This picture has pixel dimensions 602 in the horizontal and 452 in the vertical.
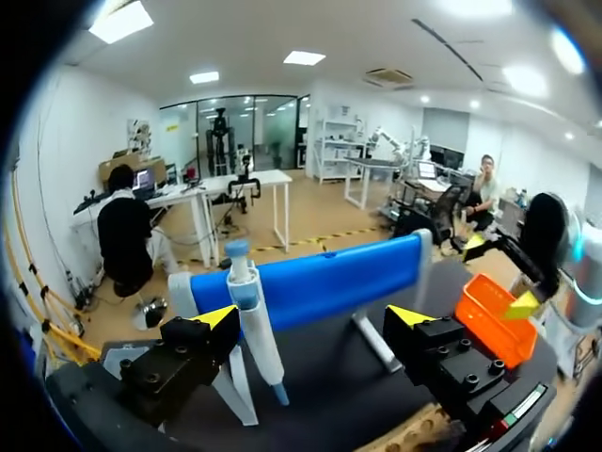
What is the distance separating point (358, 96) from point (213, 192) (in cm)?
447.7

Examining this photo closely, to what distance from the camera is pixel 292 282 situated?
177mm

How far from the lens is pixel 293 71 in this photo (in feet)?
10.492

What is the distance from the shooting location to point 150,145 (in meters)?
3.236

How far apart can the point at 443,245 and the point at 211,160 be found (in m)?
3.454

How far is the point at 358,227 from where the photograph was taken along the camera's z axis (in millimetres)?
2583

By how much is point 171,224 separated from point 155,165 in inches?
38.43

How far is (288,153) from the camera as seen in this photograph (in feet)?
17.911

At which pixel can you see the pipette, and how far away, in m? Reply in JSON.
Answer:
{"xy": [252, 315], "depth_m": 0.134}

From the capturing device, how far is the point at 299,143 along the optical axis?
5348 mm

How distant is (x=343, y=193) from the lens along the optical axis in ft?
12.573

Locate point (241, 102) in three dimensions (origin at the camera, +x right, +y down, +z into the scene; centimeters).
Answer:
(-185.7, -357.7, 425.8)

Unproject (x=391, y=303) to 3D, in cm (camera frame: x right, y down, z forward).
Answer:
(21.0, 17.7, 46.6)

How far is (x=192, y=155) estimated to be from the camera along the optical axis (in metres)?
4.451

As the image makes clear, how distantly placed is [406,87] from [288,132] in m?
3.454

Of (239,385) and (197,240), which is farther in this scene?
(197,240)

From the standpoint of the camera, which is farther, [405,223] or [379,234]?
[379,234]

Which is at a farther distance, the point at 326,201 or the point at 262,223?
the point at 326,201
